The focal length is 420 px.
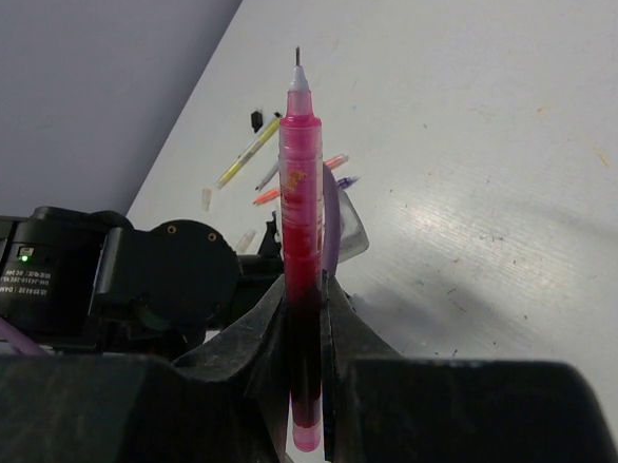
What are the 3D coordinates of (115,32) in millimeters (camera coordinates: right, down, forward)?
(-322, -332, 693)

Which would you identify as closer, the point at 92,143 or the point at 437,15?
the point at 437,15

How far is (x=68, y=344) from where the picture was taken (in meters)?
0.255

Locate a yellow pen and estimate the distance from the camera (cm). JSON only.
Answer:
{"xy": [248, 151], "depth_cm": 59.3}

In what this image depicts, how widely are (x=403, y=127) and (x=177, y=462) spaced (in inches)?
17.46

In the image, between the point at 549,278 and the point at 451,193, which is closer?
the point at 549,278

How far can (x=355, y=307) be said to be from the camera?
41.3 centimetres

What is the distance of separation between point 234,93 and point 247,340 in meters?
0.644

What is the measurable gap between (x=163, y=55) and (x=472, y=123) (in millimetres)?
597

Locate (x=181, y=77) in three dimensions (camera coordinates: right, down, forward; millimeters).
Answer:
(-241, -292, 790)

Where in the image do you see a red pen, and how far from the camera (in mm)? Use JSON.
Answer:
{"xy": [300, 159], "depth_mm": 87}

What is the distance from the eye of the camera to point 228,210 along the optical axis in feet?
1.938

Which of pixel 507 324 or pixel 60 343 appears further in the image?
pixel 507 324

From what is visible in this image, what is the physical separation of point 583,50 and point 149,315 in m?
0.398

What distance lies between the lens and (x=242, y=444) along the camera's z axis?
5.5 centimetres

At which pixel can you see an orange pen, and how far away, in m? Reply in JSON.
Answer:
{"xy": [267, 196], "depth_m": 0.541}

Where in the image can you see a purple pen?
[343, 180]

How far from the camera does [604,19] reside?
13.41 inches

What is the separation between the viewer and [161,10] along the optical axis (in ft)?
2.371

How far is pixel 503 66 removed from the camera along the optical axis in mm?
387

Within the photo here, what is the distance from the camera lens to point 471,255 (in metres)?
0.354
